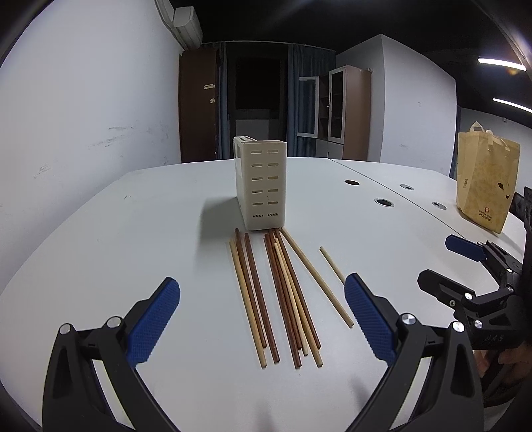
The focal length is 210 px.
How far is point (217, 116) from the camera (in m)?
2.14
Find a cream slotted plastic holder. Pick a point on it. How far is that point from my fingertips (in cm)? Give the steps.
Where the fingertips would meet: pixel (263, 277), depth ≈ 13.1 cm
Cream slotted plastic holder: pixel (261, 184), depth ≈ 33.3 cm
Forward = object depth - fingertip depth = 33.3 - 13.1 = 20.2 cm
Right of the fingertips ≈ -0.4 cm
Down from the fingertips ≈ -9.9 cm
Distance = sqrt(forward^2 + right^2 + down^2) = sqrt(20.2^2 + (-0.4)^2 + (-9.9)^2) = 22.5 cm
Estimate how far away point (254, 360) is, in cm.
16.4
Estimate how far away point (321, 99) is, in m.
2.38
